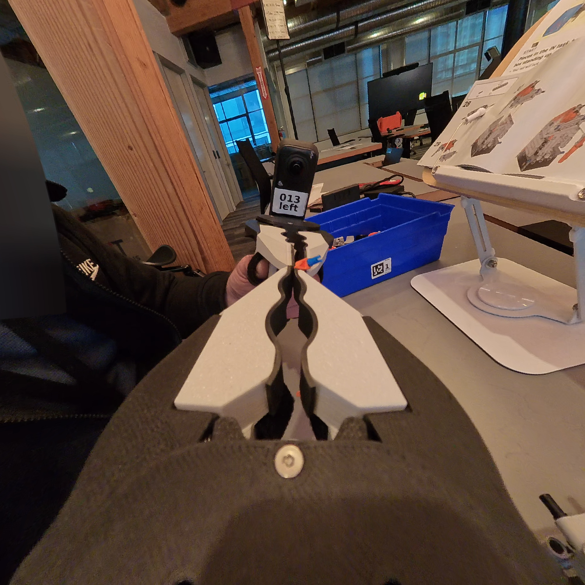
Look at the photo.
the depth at the surface at (x=93, y=373)? In inches, please. Reply in plain English.

10.8 inches from the camera.

the depth at the surface at (x=57, y=23)? In inches, please. Reply in plain English.

19.1 inches from the camera.

the depth at the surface at (x=278, y=362)? In inches, please. Reply in plain English.

3.0 inches from the camera.

the depth at the surface at (x=573, y=28)? In inches, please. Reply in plain English.

10.3 inches from the camera.

